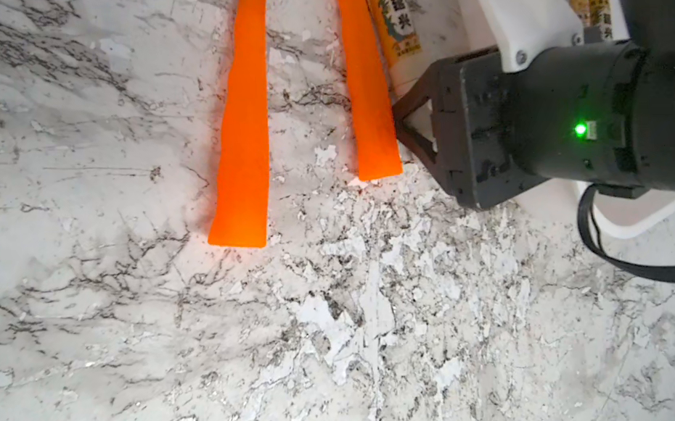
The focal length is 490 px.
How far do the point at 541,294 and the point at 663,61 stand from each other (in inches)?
10.38

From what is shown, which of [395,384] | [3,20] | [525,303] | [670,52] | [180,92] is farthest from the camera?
[525,303]

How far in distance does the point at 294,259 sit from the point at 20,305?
138mm

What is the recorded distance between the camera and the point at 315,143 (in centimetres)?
29.4

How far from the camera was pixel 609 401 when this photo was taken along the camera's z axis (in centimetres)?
43.8

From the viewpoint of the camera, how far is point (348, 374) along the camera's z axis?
0.989ft

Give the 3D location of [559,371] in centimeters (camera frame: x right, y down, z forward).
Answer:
(17.4, 11.9, 40.4)

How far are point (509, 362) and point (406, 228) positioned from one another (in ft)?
0.434

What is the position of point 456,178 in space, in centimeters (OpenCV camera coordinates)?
(5.5, -1.4, 23.3)

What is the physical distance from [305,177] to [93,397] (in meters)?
0.153

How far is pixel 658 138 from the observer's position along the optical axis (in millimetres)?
165

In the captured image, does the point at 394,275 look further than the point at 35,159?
Yes

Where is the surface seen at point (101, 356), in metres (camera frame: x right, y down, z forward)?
(-0.113, 0.065, 0.229)

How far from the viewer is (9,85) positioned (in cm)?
21.0

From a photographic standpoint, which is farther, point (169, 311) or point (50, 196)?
point (169, 311)

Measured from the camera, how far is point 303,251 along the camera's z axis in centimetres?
28.8

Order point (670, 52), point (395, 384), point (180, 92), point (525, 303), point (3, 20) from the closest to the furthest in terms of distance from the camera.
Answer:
1. point (670, 52)
2. point (3, 20)
3. point (180, 92)
4. point (395, 384)
5. point (525, 303)

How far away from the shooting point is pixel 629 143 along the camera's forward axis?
176 millimetres

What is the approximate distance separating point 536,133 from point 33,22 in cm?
23.0

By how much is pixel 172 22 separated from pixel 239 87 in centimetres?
4.8

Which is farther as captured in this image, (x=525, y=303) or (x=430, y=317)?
(x=525, y=303)

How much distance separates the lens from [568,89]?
7.49 inches

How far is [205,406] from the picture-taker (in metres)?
0.255
